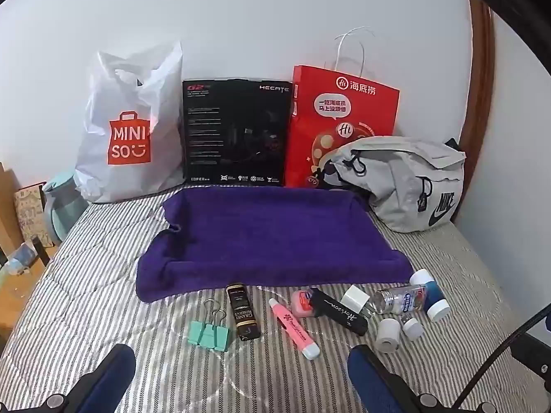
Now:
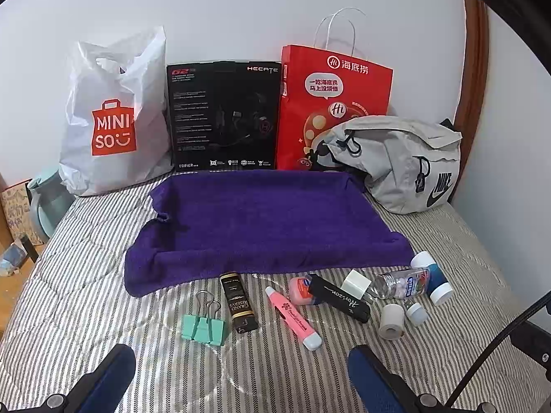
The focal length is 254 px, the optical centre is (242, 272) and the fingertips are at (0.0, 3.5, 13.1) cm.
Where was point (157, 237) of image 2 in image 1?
[169, 246]
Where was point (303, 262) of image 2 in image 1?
[306, 276]
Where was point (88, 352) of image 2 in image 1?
[97, 352]
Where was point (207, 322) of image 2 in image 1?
[212, 329]
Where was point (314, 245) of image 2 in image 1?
[317, 261]
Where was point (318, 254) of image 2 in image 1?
[320, 270]
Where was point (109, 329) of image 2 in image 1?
[119, 331]
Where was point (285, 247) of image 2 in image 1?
[289, 262]
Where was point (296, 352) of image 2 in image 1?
[295, 360]
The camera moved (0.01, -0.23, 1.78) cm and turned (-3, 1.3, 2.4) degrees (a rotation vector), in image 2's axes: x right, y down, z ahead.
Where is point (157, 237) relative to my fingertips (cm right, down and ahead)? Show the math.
Match in image 1: (169, 246)
Lens distortion: small
Without the rotation = (169, 246) rotated by (3, -1.3, -2.4) degrees = (161, 236)
Shift in x = 161 − 157 = 4 px, too small to triangulate
Depth by eye ≈ 30.4 cm
Right of the camera ≈ -10.6 cm
Down from the camera ≈ -4.5 cm
From the fingertips = (right, down, depth) − fingertips = (-10.6, -4.5, 30.4) − (0.0, 3.5, 13.1) = (-10.6, -8.0, 17.3) cm
Is that point where the fingertips would close? no
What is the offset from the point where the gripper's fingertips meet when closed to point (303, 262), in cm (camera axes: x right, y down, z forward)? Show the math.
Match in image 1: (306, 276)
Lens distortion: small
Without the rotation = (306, 276) rotated by (3, -1.3, -2.4) degrees = (300, 260)
Shift in x = 300 − 303 = -3 px, too small to triangulate
Depth by eye ≈ 29.8 cm
Right of the camera ≈ 7.3 cm
Down from the camera ≈ -1.3 cm
From the fingertips = (right, down, depth) − fingertips = (7.3, -1.3, 29.8) − (0.0, 3.5, 13.1) = (7.3, -4.8, 16.7) cm
Is that point where the fingertips would close? no
